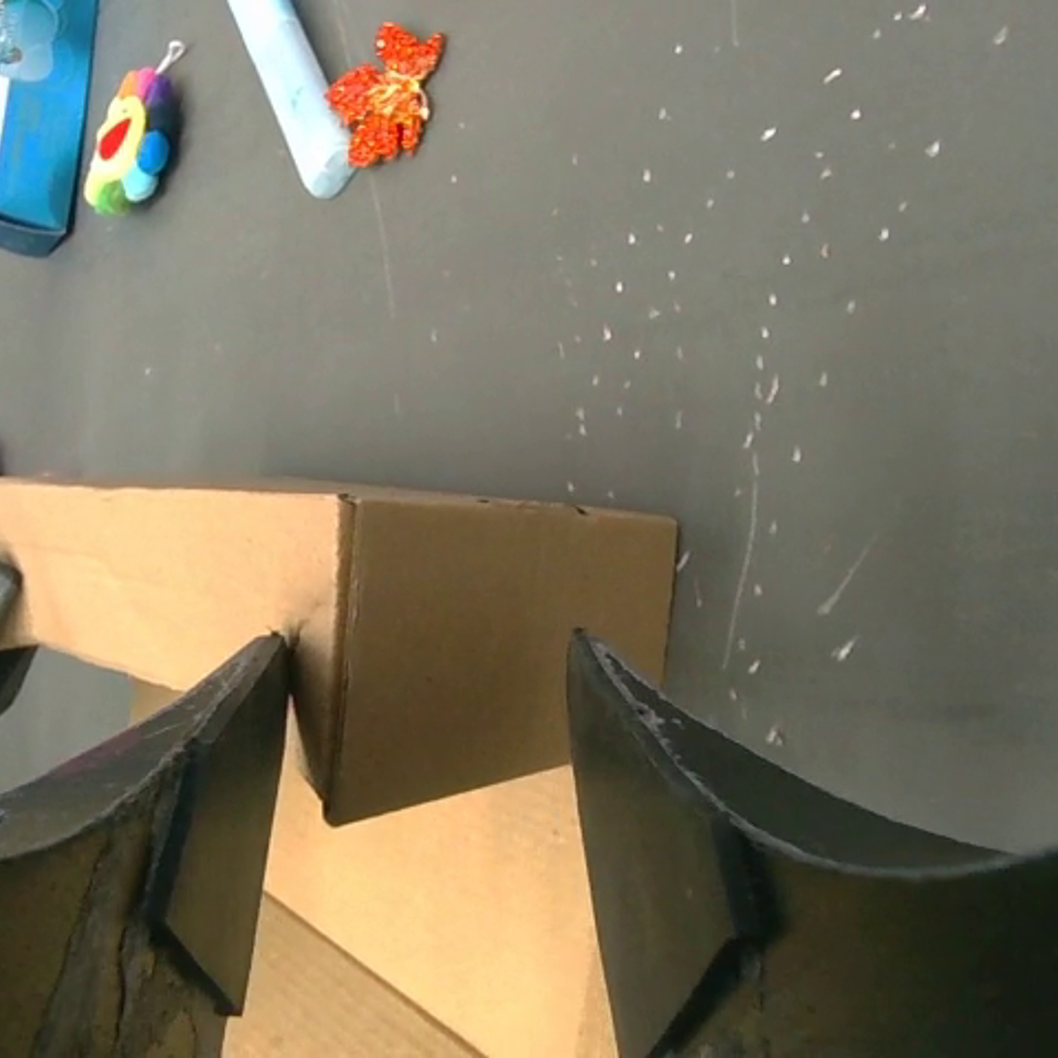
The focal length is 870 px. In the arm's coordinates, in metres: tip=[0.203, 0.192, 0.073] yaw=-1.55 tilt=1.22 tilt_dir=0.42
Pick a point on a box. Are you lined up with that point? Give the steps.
Box: at (426, 607)
Where the gripper would land if lowered vertically: (432, 653)
Offset right in the image ≈ 0.004 m
Offset up in the image ≈ 0.007 m
Image right, in the arm's axes = (cos(yaw), sin(yaw)) = (cos(-1.55), sin(-1.55)) = (0.021, -1.000)
Image up, in the arm's axes = (-sin(yaw), cos(yaw)) = (1.000, 0.021)
Move = offset right × image right + offset up × image up = 0.004 × (0.021, -1.000) + 0.007 × (1.000, 0.021) = (0.007, -0.004) m
Target = tip + move = (0.203, 0.192) + (0.007, -0.004) = (0.210, 0.188) m
Length of the move = √(0.007² + (-0.004)²) = 0.008 m
Lined up (within 0.02 m)? 0.008 < 0.02, so yes
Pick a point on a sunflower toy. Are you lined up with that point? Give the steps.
Sunflower toy: at (137, 131)
Where the gripper would land if lowered vertically: (432, 653)
Offset right in the image ≈ -0.249 m
Offset up in the image ≈ 0.246 m
Image right, in the arm's axes = (cos(yaw), sin(yaw)) = (cos(-1.55), sin(-1.55)) = (0.021, -1.000)
Image up, in the arm's axes = (-sin(yaw), cos(yaw)) = (1.000, 0.021)
Move = offset right × image right + offset up × image up = -0.249 × (0.021, -1.000) + 0.246 × (1.000, 0.021) = (0.241, 0.254) m
Target = tip + move = (0.203, 0.192) + (0.241, 0.254) = (0.444, 0.446) m
Length of the move = √(0.241² + 0.254²) = 0.350 m
Lined up (within 0.02 m)? 0.350 ≥ 0.02, so no
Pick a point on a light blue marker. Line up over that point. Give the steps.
Light blue marker: at (294, 82)
Where the gripper would land if lowered vertically: (432, 653)
Offset right in the image ≈ -0.123 m
Offset up in the image ≈ 0.204 m
Image right, in the arm's axes = (cos(yaw), sin(yaw)) = (cos(-1.55), sin(-1.55)) = (0.021, -1.000)
Image up, in the arm's axes = (-sin(yaw), cos(yaw)) = (1.000, 0.021)
Move = offset right × image right + offset up × image up = -0.123 × (0.021, -1.000) + 0.204 × (1.000, 0.021) = (0.201, 0.127) m
Target = tip + move = (0.203, 0.192) + (0.201, 0.127) = (0.404, 0.319) m
Length of the move = √(0.201² + 0.127²) = 0.238 m
Lined up before moving (within 0.02 m)? 0.238 ≥ 0.02, so no
